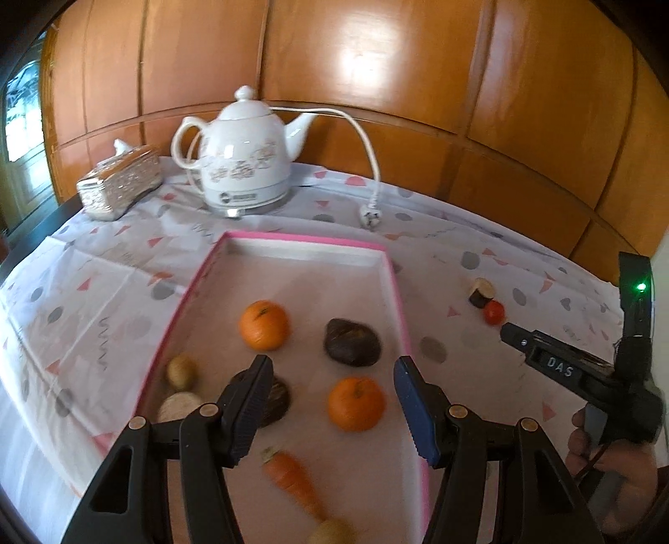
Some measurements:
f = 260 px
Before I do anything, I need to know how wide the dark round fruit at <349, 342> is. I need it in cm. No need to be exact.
Approximately 5 cm.
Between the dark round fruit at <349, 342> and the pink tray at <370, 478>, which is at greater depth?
The dark round fruit.
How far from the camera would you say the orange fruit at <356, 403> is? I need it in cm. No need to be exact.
Approximately 15 cm.
